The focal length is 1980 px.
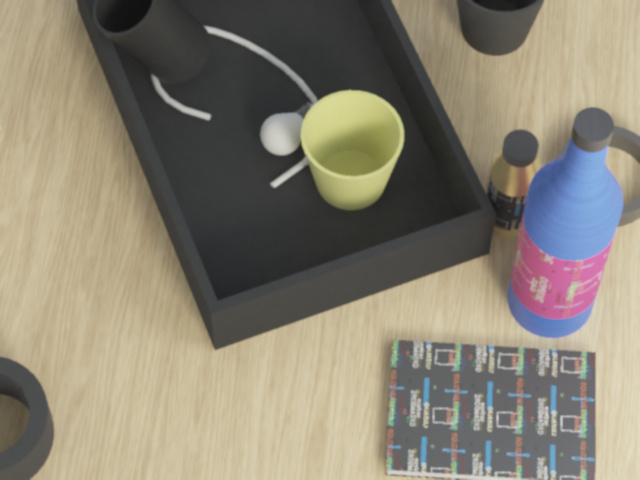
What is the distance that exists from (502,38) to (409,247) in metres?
0.251

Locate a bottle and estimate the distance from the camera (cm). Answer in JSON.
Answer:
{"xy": [512, 180], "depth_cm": 168.3}

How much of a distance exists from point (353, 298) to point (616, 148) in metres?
0.288

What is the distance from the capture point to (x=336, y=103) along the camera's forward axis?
1.748 metres

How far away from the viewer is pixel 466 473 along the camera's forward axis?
165.2 cm

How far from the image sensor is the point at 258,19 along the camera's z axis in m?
1.872

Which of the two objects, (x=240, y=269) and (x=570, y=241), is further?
(x=240, y=269)

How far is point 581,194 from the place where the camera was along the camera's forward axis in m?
1.531

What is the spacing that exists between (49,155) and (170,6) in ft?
0.591

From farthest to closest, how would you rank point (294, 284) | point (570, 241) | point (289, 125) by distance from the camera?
point (289, 125)
point (294, 284)
point (570, 241)

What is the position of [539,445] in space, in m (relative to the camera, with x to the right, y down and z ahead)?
(0.185, 0.173, 1.664)

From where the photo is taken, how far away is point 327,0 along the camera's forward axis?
1.883m

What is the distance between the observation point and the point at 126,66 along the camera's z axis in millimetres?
1848

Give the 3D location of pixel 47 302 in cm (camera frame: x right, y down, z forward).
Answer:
(-23.9, 5.5, 173.9)

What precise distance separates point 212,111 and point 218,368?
0.844ft

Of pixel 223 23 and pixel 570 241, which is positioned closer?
pixel 570 241

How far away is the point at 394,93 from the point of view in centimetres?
183.5

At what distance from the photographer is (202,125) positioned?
1819 mm
